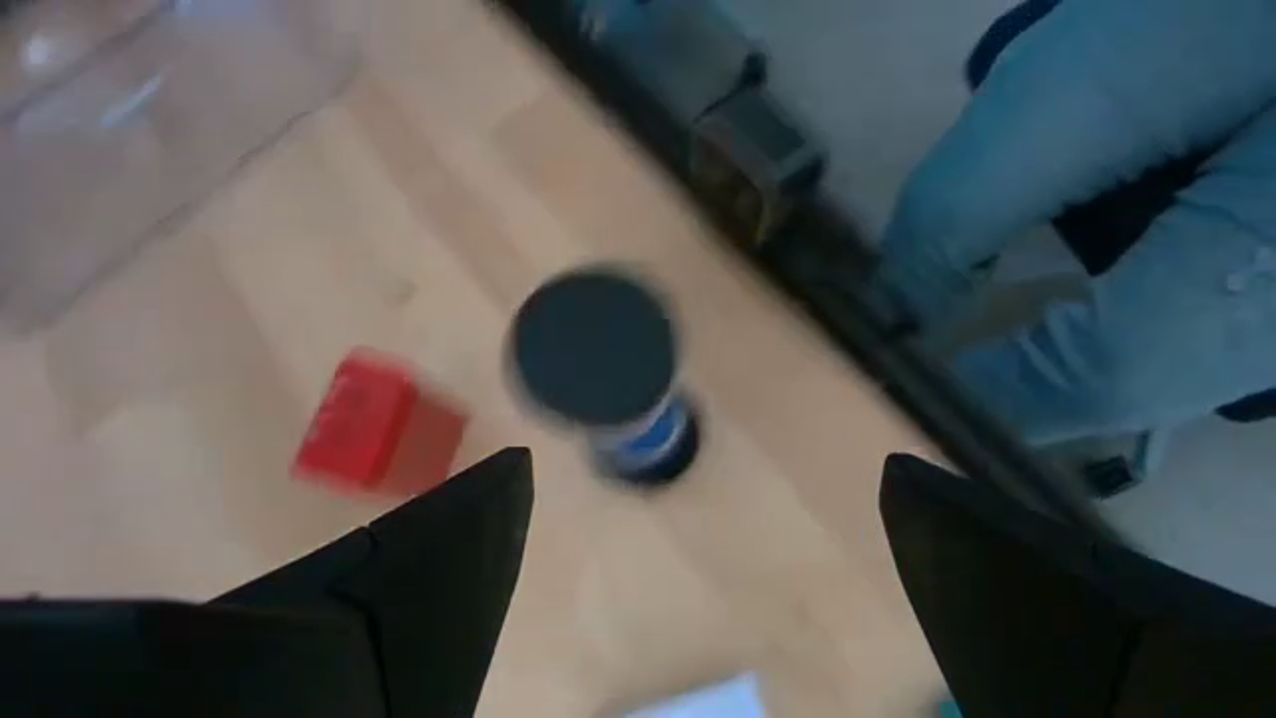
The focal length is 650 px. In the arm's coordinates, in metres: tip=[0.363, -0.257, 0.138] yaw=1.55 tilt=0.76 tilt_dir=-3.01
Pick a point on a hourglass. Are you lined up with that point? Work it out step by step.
Hourglass: at (597, 369)
Going straight down, the gripper lands at: (727, 563)
Gap right in the picture ≈ -0.028 m
Gap up in the picture ≈ 0.037 m
Picture right, in the arm's axes = (cos(yaw), sin(yaw)) = (cos(1.55), sin(1.55)) = (0.021, 1.000)
Picture up, in the arm's axes = (-sin(yaw), cos(yaw)) = (-1.000, 0.021)
Move = gap right × picture right + gap up × picture up = -0.028 × (0.021, 1.000) + 0.037 × (-1.000, 0.021) = (-0.038, -0.027) m
New position = tip + move = (0.363, -0.257) + (-0.038, -0.027) = (0.325, -0.284) m
Distance to move = √((-0.038)² + (-0.027)²) = 0.047 m
Lined up (within 0.02 m)? 0.047 ≥ 0.02, so no
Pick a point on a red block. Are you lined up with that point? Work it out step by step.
Red block: at (375, 423)
Going straight down, the gripper lands at: (727, 563)
Gap right in the picture ≈ -0.115 m
Gap up in the picture ≈ 0.042 m
Picture right, in the arm's axes = (cos(yaw), sin(yaw)) = (cos(1.55), sin(1.55)) = (0.021, 1.000)
Picture up, in the arm's axes = (-sin(yaw), cos(yaw)) = (-1.000, 0.021)
Move = gap right × picture right + gap up × picture up = -0.115 × (0.021, 1.000) + 0.042 × (-1.000, 0.021) = (-0.044, -0.114) m
New position = tip + move = (0.363, -0.257) + (-0.044, -0.114) = (0.319, -0.371) m
Distance to move = √((-0.044)² + (-0.114)²) = 0.122 m
Lined up (within 0.02 m)? 0.122 ≥ 0.02, so no
